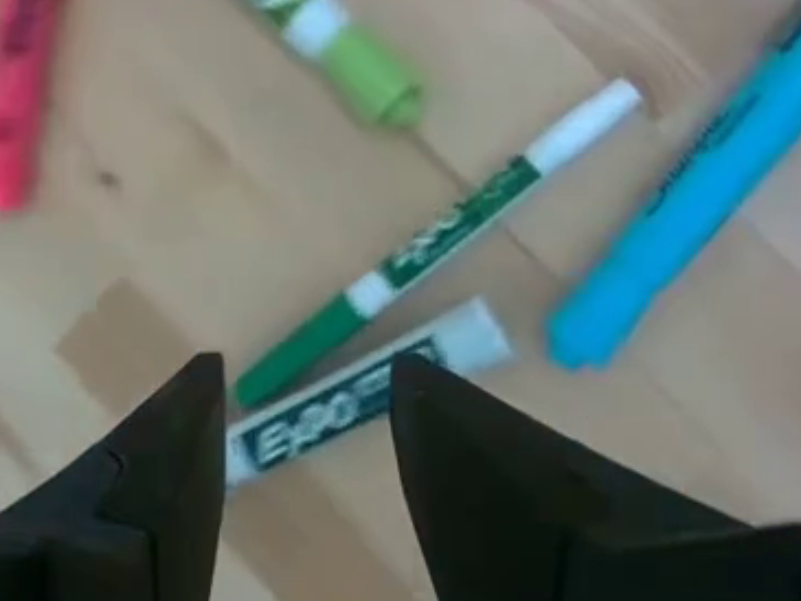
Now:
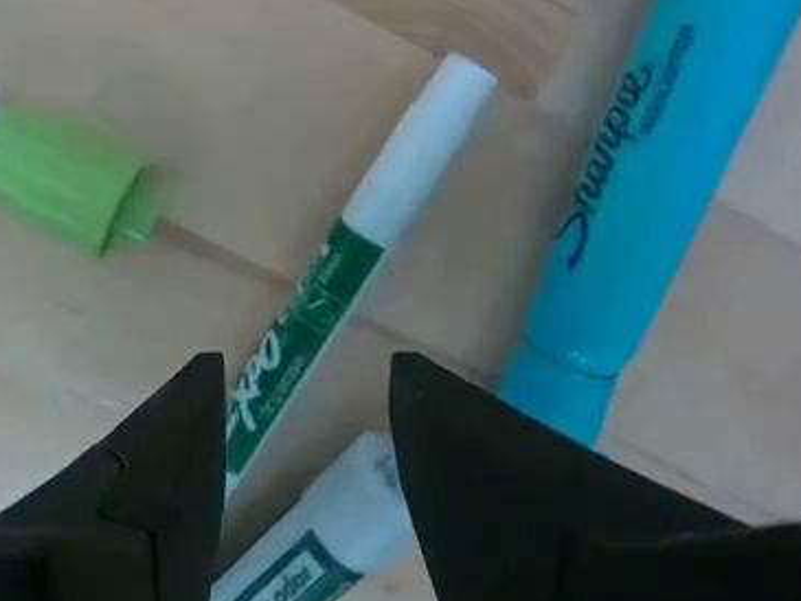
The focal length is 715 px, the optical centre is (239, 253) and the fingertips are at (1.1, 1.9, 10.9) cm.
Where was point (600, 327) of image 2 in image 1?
[655, 258]
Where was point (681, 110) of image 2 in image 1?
[739, 139]
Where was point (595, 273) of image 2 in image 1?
[662, 224]
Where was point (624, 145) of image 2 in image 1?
[700, 152]
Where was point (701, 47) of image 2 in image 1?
[762, 108]
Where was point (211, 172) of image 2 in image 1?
[450, 103]
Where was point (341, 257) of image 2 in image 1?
[514, 173]
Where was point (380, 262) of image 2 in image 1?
[535, 183]
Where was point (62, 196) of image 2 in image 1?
[370, 83]
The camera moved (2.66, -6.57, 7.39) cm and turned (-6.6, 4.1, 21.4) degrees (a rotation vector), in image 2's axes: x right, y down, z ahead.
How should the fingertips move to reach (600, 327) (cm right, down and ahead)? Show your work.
Match in image 1: (655, 258)
Lens distortion: small
With the camera's turn undone = (655, 258) rotated by (6.6, -4.1, -21.4) degrees = (556, 38)
Shift in y = 38 - 327 = -289 px
Pixels from centre = 38 - 253 = -215 px
Depth = (focal length × move down - pixels from centre × move ahead) / shift = (715 × (-6.57) - (-215) × 7.39) / (-289) = (-4697.55 - (-1588.85)) / (-289) = -3108.7 / (-289) = 10.8 cm
Right of the camera = (x - centre x) × depth / focal length = (600 - 239) × 10.8 / 715 = 5.5 cm
Down from the camera = (y - centre y) × depth / focal length = (327 - 253) × 10.8 / 715 = 1.1 cm
Offset = (right, down, depth) - fingertips = (5.5, 1.1, 10.8) - (1.1, 1.9, 10.9) = (4.4, -0.8, -0.1) cm
Is that point where the fingertips would close? maybe
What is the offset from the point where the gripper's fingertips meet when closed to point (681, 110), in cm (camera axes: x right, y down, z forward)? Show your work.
Match in image 1: (739, 139)
Lens distortion: small
With the camera's turn undone = (739, 139) rotated by (6.6, -4.1, -21.4) degrees = (596, -105)
Shift in y = -105 - 110 = -215 px
Pixels from centre = -105 - 253 = -358 px
Depth = (focal length × move down - pixels from centre × move ahead) / shift = (715 × (-6.57) - (-358) × 7.39) / (-215) = (-4697.55 - (-2645.62)) / (-215) = -2051.93 / (-215) = 9.5 cm
Right of the camera = (x - centre x) × depth / focal length = (681 - 239) × 9.5 / 715 = 5.9 cm
Down from the camera = (y - centre y) × depth / focal length = (110 - 253) × 9.5 / 715 = -1.9 cm
Offset = (right, down, depth) - fingertips = (5.9, -1.9, 9.5) - (1.1, 1.9, 10.9) = (4.8, -3.8, -1.4) cm
Is that point where the fingertips would close? no
